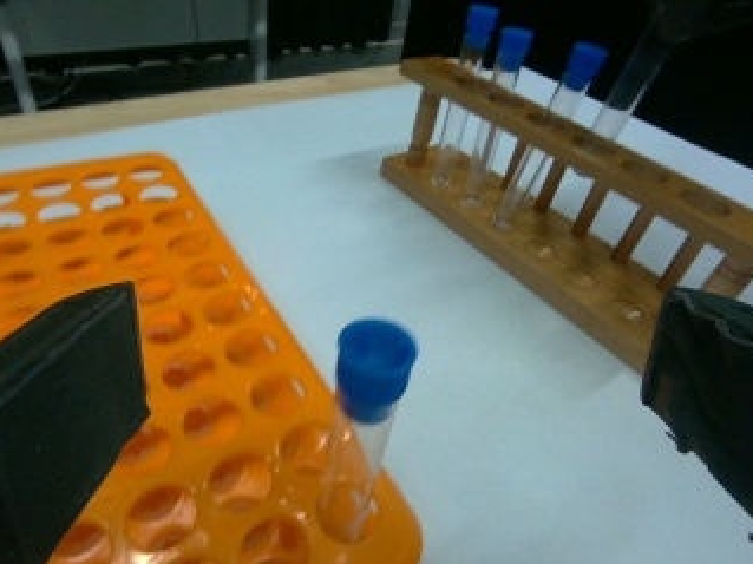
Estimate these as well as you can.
Someone sees this photo reflected in a mirror. Which half, right or left, should they look at to find the wooden rack at (579,270)? -> left
If the camera panned right, would the wooden rack at (579,270)'s distance from the centre of the view grow? -> no
